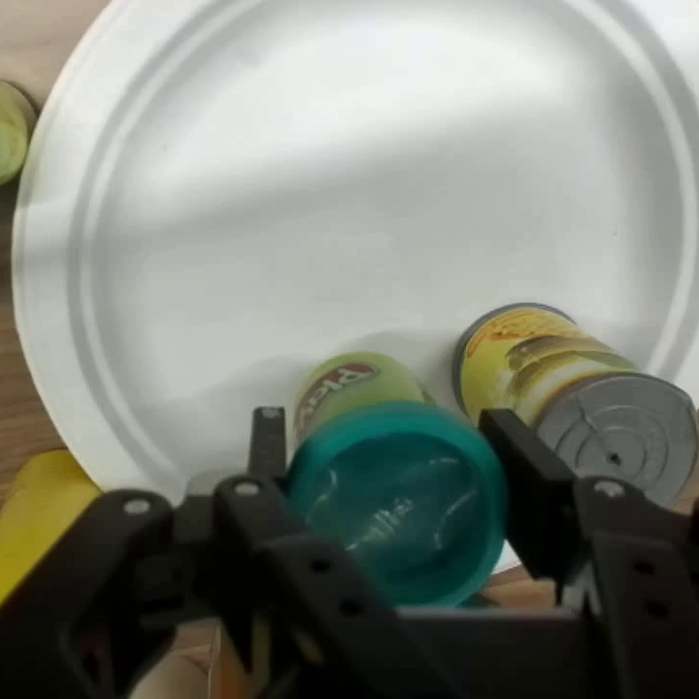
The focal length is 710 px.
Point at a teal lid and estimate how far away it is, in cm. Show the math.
Location: (396, 483)
Edge pixels: (330, 420), (491, 569)
Apparent size = √((491 − 330)² + (569 − 420)²) = 219 px
True size ≈ 4.5 cm
Depth = focal length × true size ÷ apparent size = 710 × 4.5 ÷ 219 = 14.6 cm
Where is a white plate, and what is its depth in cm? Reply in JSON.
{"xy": [332, 173], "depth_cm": 21.2}
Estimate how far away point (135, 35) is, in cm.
18.0
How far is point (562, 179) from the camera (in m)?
0.215
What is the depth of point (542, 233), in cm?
22.1
